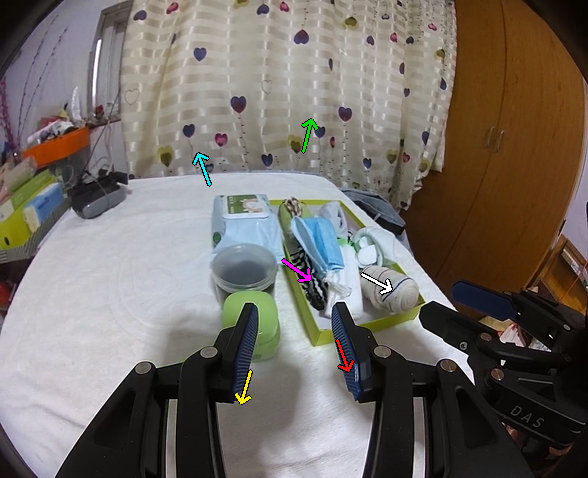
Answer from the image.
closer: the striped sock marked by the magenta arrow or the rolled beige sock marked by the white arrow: the rolled beige sock
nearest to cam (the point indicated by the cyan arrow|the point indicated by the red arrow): the point indicated by the red arrow
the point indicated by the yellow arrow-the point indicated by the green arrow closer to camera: the point indicated by the yellow arrow
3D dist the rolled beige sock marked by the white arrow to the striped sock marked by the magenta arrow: 4 inches
